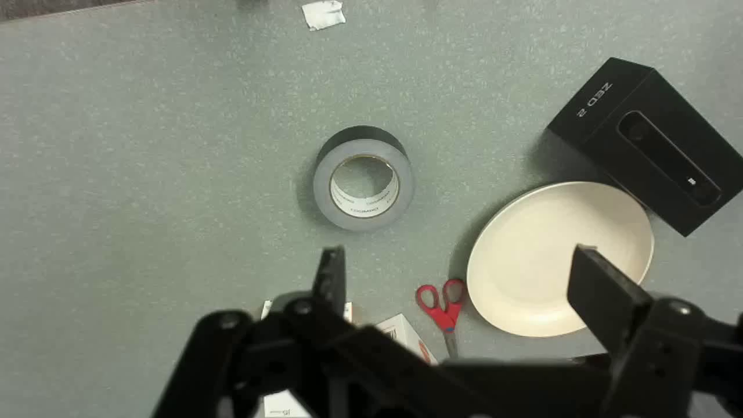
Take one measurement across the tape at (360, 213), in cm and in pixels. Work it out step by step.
Actual size ≈ 11.3 cm
Edge pixels: (313, 178), (413, 178)
Size in pixels = 413 − 313 = 100 px
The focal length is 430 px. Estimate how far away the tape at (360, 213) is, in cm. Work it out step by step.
Distance from the camera = focal length × actual size ÷ size in pixels = 430 × 11.3 ÷ 100 = 48.6 cm
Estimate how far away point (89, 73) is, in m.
0.464
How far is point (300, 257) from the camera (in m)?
0.599
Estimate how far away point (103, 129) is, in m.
0.494
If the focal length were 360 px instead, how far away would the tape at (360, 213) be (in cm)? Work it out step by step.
Distance from the camera = focal length × actual size ÷ size in pixels = 360 × 11.3 ÷ 100 = 40.7 cm
